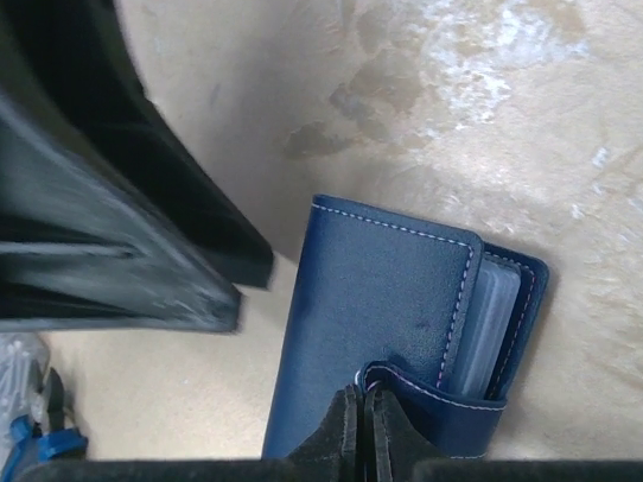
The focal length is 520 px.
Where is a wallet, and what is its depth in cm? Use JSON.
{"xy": [415, 297], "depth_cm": 14.7}
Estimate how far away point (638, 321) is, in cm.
14.2
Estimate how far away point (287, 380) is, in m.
0.179
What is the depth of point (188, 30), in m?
0.243
